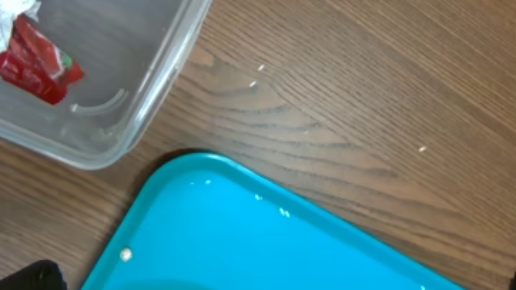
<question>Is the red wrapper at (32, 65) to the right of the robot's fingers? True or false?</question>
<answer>false</answer>
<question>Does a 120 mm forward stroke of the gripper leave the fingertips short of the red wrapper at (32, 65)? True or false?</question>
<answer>true</answer>
